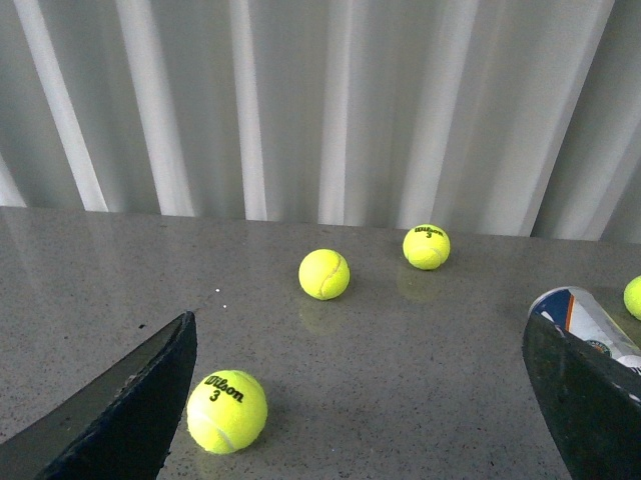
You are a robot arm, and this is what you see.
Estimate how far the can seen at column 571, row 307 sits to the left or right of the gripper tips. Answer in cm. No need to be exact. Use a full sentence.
Lining my fingers up with the can seen at column 571, row 307 takes a sideways move of 24 cm right.
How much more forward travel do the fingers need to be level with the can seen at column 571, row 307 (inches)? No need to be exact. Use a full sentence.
To be level with the can seen at column 571, row 307, the gripper must still advance 9 in.
